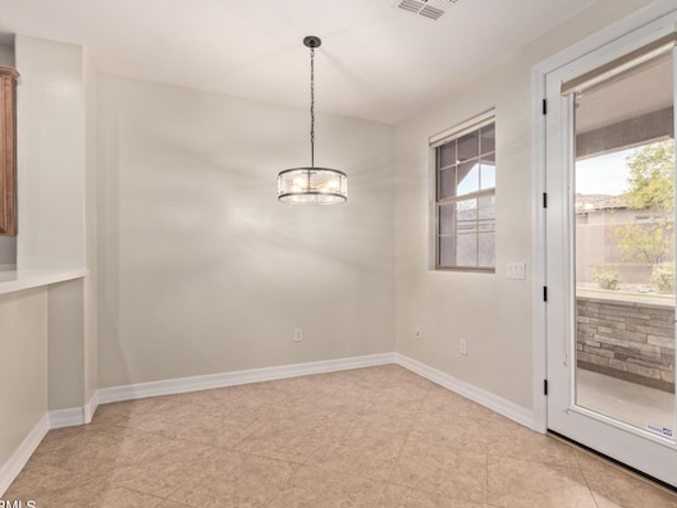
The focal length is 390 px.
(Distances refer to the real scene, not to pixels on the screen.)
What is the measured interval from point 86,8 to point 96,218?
1.59m

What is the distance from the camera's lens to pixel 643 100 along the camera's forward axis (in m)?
2.13

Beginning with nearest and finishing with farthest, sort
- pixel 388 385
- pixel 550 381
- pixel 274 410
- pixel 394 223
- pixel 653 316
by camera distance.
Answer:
pixel 653 316 < pixel 550 381 < pixel 274 410 < pixel 388 385 < pixel 394 223

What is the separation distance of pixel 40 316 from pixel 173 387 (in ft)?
4.14

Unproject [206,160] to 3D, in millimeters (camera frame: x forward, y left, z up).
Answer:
(3777, 1262, 897)

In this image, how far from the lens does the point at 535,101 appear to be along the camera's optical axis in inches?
108

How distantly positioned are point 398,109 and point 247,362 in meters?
3.11

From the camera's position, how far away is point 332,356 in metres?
4.27

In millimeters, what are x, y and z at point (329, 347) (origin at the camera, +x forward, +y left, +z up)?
(4267, 93, -1038)

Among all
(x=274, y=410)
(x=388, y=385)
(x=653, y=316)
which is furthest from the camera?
(x=388, y=385)

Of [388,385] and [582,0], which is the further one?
[388,385]

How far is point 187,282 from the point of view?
3.68 meters

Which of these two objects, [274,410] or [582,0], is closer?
[582,0]

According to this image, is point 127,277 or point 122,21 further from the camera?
point 127,277

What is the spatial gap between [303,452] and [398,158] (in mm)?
3336

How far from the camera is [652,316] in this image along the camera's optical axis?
6.80 feet

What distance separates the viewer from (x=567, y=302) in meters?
2.51

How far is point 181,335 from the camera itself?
366 centimetres

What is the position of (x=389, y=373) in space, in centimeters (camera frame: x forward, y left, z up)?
(416, -56, -130)

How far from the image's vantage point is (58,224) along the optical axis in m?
2.96

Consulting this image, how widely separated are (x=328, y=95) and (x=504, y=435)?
3354 millimetres

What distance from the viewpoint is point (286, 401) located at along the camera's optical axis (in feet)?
11.1

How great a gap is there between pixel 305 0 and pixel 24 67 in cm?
213
